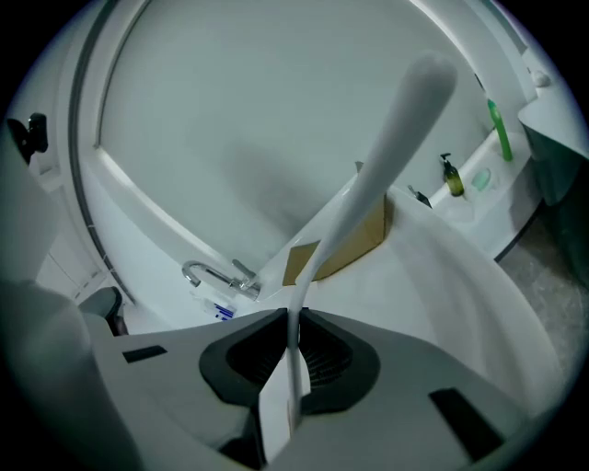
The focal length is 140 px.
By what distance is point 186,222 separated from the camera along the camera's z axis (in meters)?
0.649

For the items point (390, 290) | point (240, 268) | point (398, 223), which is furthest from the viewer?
point (240, 268)

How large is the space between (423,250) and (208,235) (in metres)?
0.822

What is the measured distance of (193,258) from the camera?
2.075 feet

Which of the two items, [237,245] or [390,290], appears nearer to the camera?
[390,290]

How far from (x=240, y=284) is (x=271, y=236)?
0.848 ft

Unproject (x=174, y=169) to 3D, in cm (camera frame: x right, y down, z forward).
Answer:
(-57.4, -31.3, 50.0)

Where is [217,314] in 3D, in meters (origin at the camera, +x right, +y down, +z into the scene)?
(-0.364, 0.370, 0.553)

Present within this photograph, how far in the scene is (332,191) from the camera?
49.1 cm

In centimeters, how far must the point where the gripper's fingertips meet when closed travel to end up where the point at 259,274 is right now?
39.4

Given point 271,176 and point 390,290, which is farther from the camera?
point 271,176

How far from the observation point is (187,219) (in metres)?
0.639

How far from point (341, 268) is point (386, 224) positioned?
107mm

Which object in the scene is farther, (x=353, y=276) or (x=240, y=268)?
(x=240, y=268)

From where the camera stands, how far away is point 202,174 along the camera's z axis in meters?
0.505

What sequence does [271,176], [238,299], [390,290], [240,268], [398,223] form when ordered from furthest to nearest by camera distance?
1. [238,299]
2. [271,176]
3. [240,268]
4. [398,223]
5. [390,290]

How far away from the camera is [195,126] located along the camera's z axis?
1.306ft

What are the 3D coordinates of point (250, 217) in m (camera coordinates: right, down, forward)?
(-0.194, -0.078, 0.588)

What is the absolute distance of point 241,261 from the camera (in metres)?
0.741

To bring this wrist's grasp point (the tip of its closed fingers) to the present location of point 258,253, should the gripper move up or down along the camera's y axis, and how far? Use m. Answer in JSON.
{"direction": "down", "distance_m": 0.039}

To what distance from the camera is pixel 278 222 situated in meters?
0.585

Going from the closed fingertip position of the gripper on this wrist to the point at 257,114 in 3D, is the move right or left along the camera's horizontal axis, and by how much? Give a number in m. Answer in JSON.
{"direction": "left", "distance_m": 0.121}

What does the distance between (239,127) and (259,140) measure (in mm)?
92

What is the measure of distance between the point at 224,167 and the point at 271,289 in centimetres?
49.0

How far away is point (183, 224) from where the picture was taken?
65.7cm

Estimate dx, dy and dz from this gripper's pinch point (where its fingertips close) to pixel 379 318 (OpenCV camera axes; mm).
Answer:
(107, 46, 29)

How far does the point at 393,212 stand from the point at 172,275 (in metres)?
0.997
